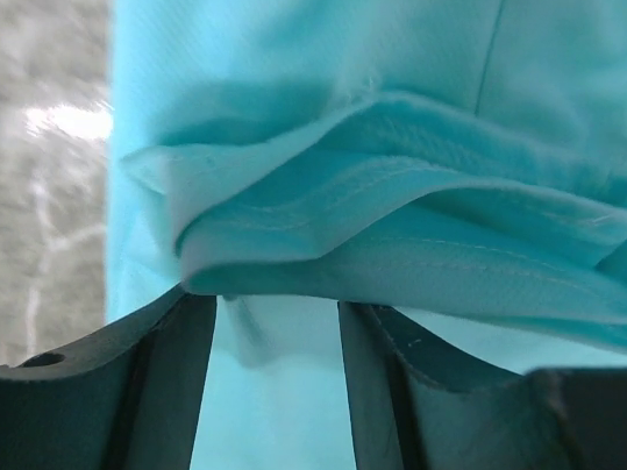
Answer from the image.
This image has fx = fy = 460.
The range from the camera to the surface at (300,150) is 114 mm.
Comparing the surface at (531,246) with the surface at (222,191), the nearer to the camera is the surface at (222,191).
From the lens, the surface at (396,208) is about 111 mm away.
